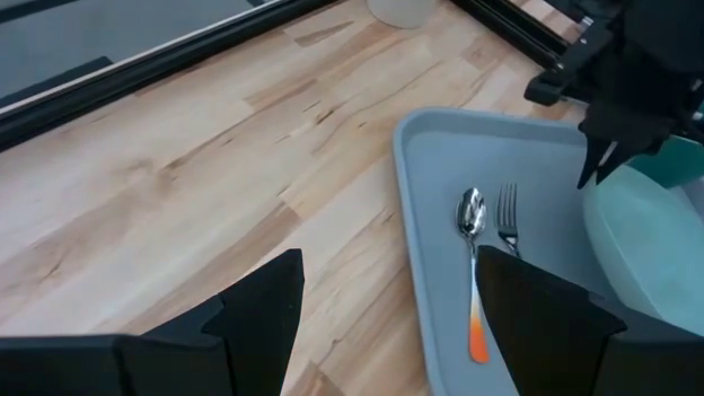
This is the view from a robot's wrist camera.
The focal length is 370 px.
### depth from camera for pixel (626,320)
About 6.2 centimeters from the camera.

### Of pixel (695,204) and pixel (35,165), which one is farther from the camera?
That would be pixel (695,204).

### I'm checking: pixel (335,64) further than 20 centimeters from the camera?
yes

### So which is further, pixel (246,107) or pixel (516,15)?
Looks like pixel (516,15).

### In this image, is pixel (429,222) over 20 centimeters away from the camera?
yes

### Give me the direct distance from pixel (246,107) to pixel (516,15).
approx 49.4 centimeters

